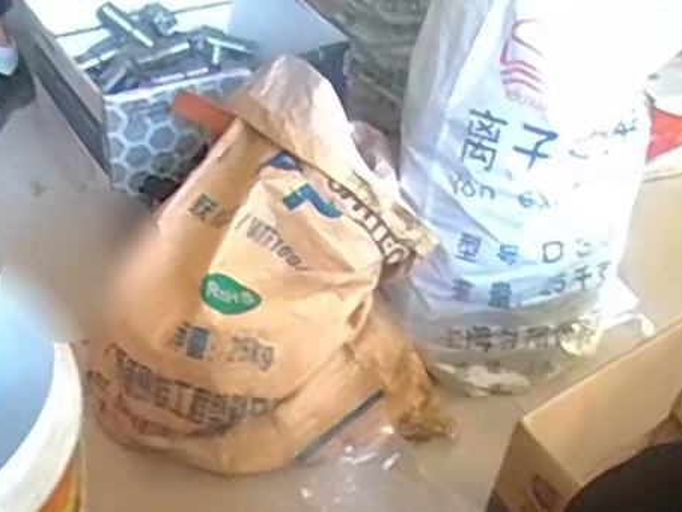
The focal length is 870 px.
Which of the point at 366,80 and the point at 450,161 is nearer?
the point at 450,161

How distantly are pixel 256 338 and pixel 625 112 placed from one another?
454 millimetres

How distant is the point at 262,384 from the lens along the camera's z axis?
920 mm

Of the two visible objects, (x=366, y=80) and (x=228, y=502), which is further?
(x=366, y=80)

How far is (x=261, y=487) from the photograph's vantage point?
937mm

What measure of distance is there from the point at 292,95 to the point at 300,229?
0.481ft

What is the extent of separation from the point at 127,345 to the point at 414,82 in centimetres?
43.9

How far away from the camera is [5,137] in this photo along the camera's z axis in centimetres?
132.4

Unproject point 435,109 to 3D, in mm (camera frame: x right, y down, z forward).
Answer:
(105, -163, 968)

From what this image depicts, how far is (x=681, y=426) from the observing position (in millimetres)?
874

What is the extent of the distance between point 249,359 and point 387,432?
182 mm

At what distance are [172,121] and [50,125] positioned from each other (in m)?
0.338

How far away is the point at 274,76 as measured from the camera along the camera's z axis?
0.988 meters

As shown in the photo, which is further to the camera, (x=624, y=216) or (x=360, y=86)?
(x=360, y=86)

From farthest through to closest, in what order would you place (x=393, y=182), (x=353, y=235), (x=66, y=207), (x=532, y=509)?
(x=66, y=207) → (x=393, y=182) → (x=353, y=235) → (x=532, y=509)

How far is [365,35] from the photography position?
4.456 feet

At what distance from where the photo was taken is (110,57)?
1.291 meters

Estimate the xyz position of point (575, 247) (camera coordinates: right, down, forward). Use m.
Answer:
(0.269, -0.009, 1.005)

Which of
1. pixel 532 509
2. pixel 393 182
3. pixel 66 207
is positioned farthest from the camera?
pixel 66 207

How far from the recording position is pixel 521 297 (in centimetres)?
102.7

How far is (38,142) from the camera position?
133.2 cm

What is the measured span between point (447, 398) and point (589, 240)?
0.809 feet

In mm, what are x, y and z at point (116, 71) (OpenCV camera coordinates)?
(-331, -272, 1276)
